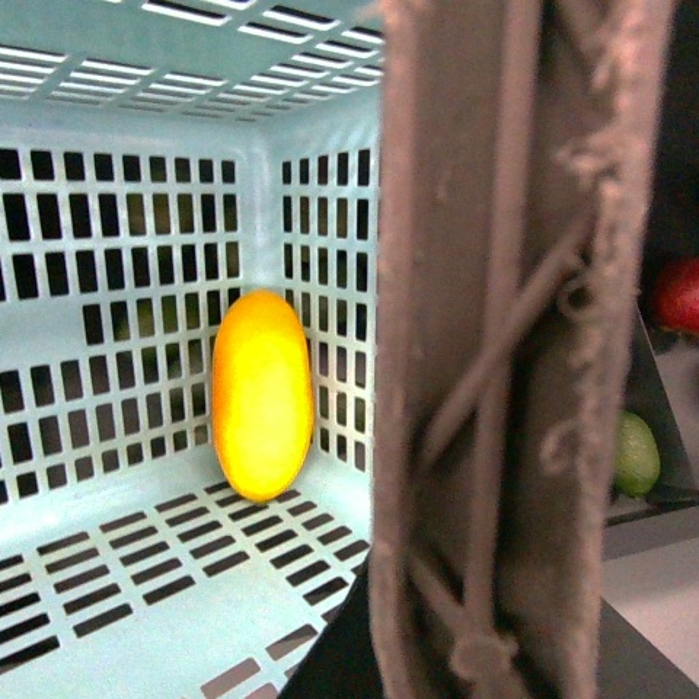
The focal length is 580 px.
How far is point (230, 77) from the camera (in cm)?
20.8
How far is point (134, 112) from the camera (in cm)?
26.4
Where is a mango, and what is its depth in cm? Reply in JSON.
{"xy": [261, 395], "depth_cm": 29.3}
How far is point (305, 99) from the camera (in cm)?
25.6
